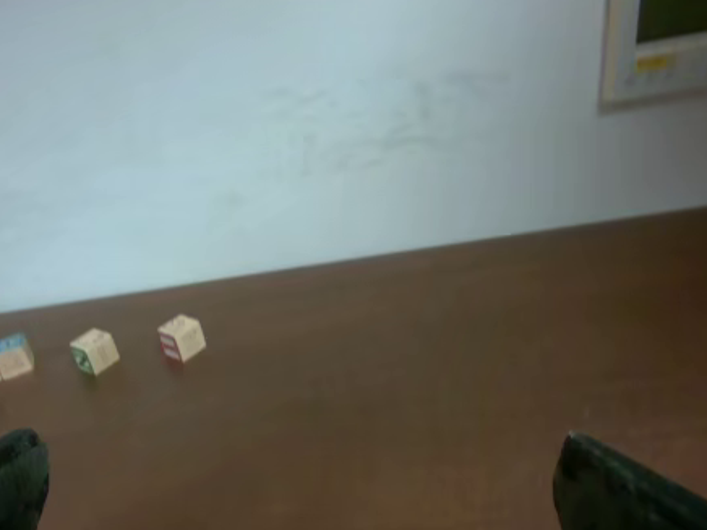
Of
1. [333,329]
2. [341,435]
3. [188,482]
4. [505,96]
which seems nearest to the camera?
[188,482]

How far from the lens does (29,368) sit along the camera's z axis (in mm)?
506

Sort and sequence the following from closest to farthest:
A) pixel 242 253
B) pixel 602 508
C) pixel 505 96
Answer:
1. pixel 602 508
2. pixel 505 96
3. pixel 242 253

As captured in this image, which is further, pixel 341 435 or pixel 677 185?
pixel 677 185

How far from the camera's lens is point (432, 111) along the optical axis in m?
0.59

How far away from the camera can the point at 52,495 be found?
358 mm

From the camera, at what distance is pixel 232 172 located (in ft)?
1.96

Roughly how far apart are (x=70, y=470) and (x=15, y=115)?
1.304ft

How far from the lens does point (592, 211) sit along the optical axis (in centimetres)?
66.2

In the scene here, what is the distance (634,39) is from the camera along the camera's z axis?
1.876 ft

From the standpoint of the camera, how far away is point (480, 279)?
0.58 meters

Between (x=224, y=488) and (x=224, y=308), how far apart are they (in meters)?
0.26

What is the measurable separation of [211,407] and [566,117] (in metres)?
0.49

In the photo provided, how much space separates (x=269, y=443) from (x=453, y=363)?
6.52 inches

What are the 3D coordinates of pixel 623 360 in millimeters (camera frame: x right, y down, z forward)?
(210, 75, 434)

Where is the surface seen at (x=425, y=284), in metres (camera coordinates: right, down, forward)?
(0.076, 0.021, 0.581)

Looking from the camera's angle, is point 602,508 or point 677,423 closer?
point 602,508

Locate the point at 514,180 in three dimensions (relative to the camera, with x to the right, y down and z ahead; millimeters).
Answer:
(186, -98, 634)

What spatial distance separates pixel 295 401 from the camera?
42.8 cm

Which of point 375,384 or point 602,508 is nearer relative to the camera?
point 602,508

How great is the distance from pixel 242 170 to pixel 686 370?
0.46m

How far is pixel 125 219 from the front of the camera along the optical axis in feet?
1.99

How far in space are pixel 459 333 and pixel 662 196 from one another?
13.74 inches
